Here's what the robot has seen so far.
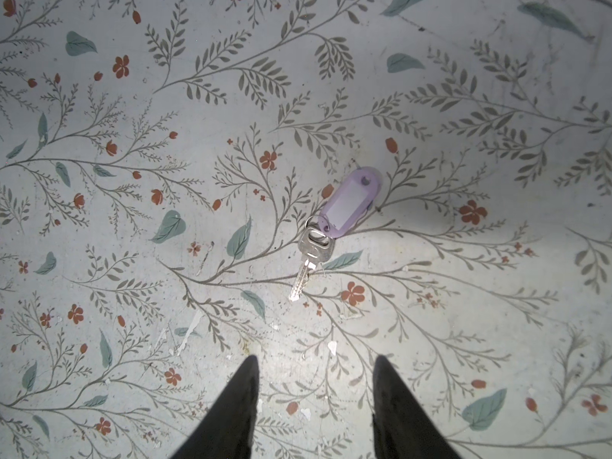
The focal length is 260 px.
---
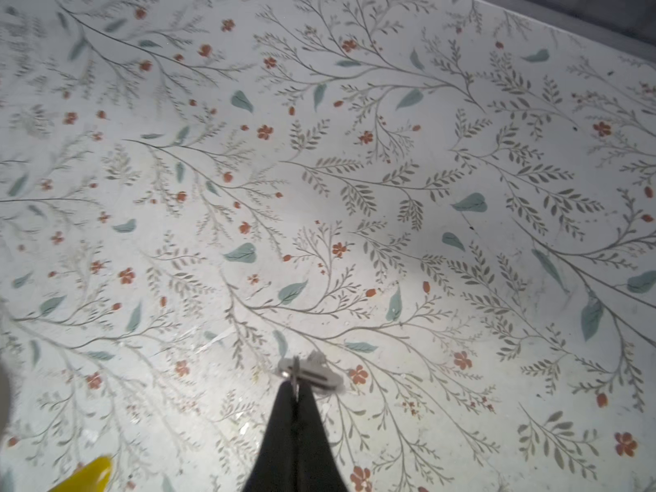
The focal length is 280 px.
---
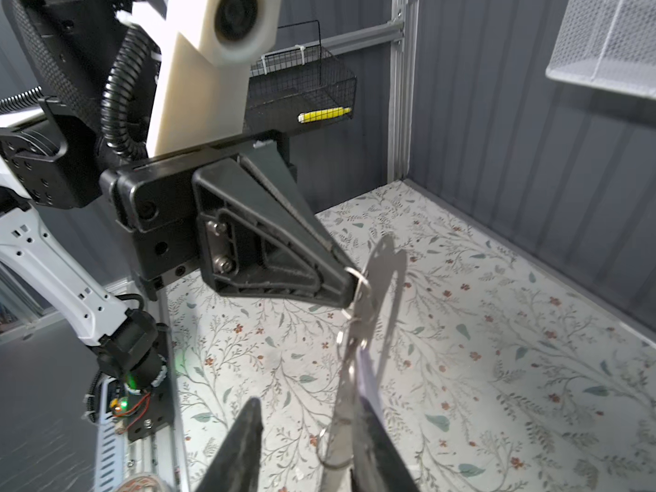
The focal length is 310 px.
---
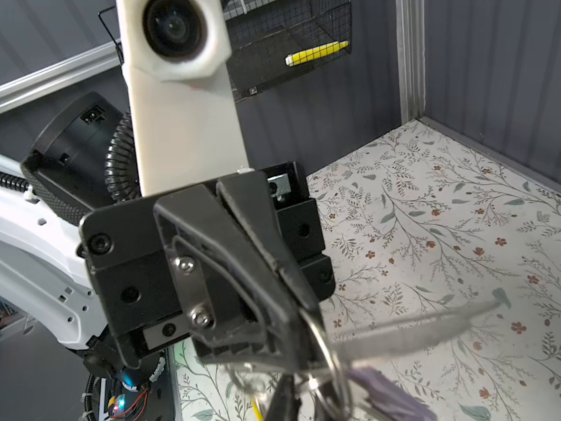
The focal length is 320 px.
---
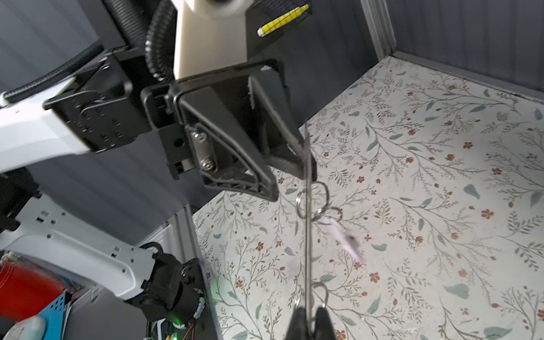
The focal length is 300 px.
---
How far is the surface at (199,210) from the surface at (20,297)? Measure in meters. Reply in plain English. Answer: I'd say 0.477 m.
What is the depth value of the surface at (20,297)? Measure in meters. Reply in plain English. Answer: Roughly 0.855 m from the viewpoint.
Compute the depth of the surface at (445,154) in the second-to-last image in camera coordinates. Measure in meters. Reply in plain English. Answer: Its depth is about 0.683 m.
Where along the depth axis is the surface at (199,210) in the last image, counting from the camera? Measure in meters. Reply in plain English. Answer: Somewhere near 0.829 m.
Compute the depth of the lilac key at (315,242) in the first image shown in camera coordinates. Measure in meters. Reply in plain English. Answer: Somewhere near 0.180 m.
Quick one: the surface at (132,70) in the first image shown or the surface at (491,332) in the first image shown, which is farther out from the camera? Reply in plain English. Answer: The surface at (132,70) in the first image shown is the farther one.
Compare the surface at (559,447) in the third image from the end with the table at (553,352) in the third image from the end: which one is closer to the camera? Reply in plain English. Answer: The surface at (559,447) in the third image from the end is the nearer one.
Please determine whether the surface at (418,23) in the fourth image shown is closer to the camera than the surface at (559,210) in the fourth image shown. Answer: No.
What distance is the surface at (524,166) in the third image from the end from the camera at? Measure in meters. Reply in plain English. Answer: About 0.646 m from the camera.
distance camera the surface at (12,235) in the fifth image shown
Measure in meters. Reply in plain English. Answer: That's 0.426 m.
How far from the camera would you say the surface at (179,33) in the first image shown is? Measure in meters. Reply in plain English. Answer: Estimated at 0.195 m.
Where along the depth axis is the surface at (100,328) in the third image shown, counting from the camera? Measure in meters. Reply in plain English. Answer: The camera is 0.433 m from the surface at (100,328) in the third image shown.
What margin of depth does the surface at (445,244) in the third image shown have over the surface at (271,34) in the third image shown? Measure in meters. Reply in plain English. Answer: That's about 0.606 m.
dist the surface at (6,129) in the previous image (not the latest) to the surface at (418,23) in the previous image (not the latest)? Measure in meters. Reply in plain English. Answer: My estimate is 0.839 m.
